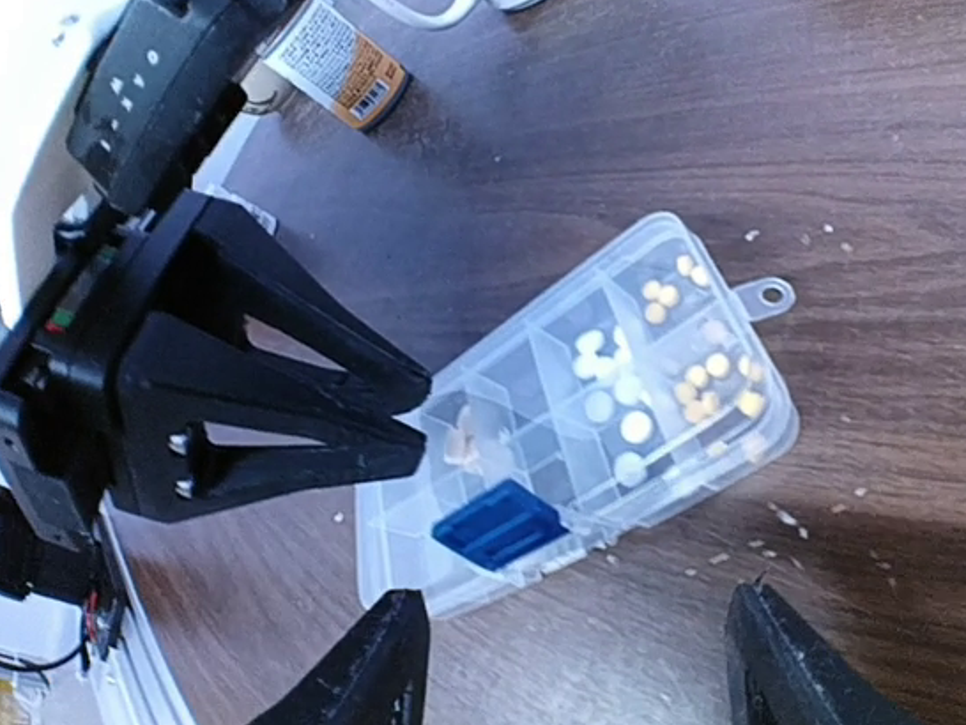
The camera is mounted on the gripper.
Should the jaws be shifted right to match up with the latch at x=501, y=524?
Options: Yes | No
No
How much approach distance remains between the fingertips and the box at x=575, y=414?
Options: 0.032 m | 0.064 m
0.064 m
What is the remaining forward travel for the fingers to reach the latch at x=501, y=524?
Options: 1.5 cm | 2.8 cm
2.8 cm
